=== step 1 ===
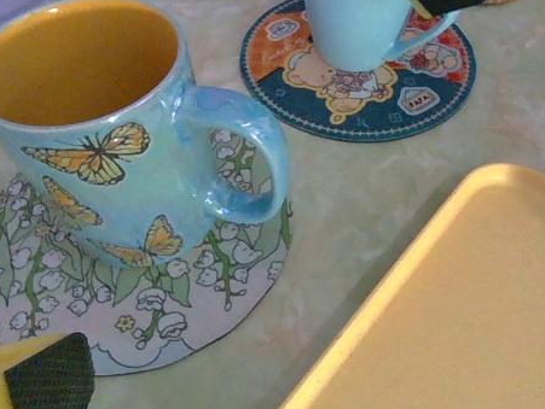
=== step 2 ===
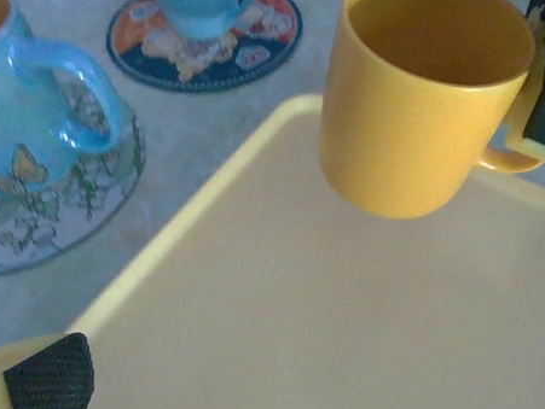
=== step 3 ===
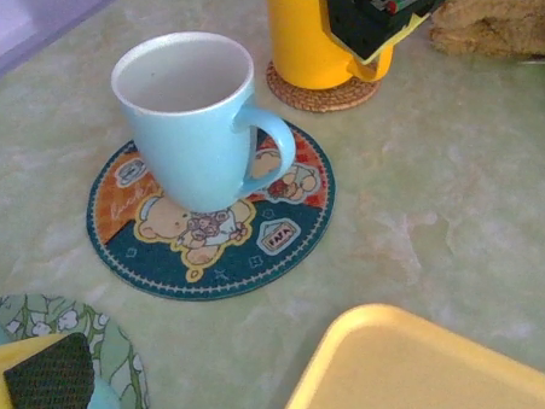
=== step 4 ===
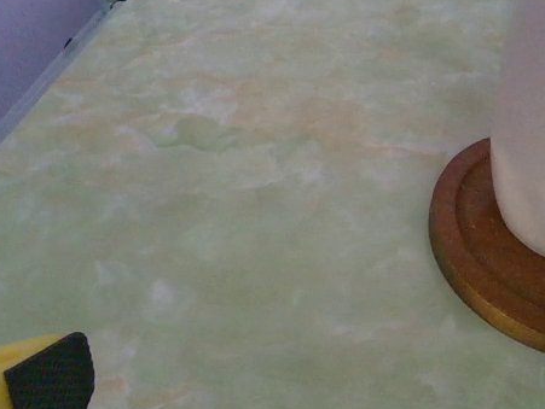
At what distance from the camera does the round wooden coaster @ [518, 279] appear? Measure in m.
0.169 meters
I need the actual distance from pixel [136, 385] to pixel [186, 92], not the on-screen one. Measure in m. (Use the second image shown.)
0.232 meters
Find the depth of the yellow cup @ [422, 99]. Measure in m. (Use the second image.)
0.166 meters
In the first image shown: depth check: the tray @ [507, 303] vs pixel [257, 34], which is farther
pixel [257, 34]
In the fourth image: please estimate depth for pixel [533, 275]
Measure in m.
0.169 meters
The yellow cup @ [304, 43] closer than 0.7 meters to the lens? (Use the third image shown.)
yes
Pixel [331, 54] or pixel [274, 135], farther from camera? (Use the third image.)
pixel [331, 54]
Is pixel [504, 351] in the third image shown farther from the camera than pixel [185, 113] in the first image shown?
yes
